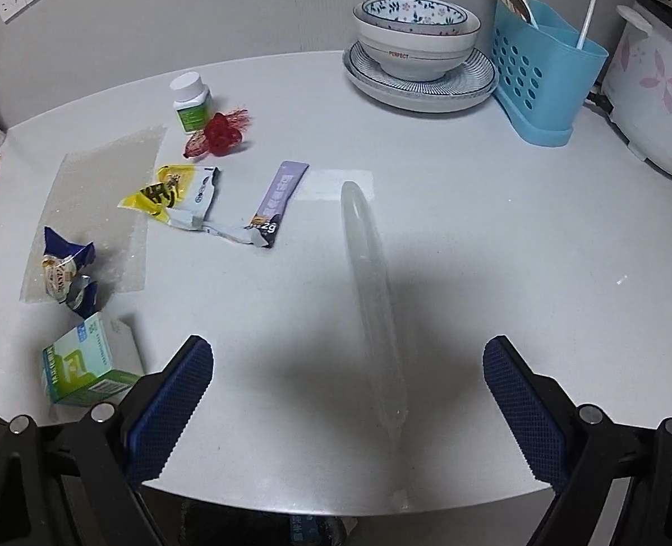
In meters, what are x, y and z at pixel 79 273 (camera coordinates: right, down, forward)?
(-0.235, 0.005, 0.253)

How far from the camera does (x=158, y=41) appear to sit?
1.286 ft

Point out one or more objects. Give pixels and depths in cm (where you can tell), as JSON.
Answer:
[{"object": "plate", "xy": [418, 99], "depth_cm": 31.1}, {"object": "white pill bottle", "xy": [192, 100], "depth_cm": 32.1}, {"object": "blue utensil holder", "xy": [545, 72], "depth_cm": 25.4}, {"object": "long clear plastic sleeve", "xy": [371, 285]}]

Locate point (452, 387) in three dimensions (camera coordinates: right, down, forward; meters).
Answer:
(0.080, 0.080, 0.222)

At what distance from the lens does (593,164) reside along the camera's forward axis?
0.31 m

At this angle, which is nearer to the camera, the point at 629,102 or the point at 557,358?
the point at 557,358

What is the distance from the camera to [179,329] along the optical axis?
0.828ft

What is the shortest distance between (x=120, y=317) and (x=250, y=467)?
16.8 cm

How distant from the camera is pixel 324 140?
0.34 m

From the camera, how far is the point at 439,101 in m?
0.31

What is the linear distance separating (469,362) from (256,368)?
151mm

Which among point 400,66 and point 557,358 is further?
point 400,66

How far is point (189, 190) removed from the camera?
31.0cm

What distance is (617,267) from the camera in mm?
249

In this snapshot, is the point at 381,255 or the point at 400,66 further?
the point at 400,66

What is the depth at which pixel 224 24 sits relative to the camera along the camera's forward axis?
0.38 metres

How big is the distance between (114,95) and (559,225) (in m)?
0.67

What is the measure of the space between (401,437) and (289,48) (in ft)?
1.64
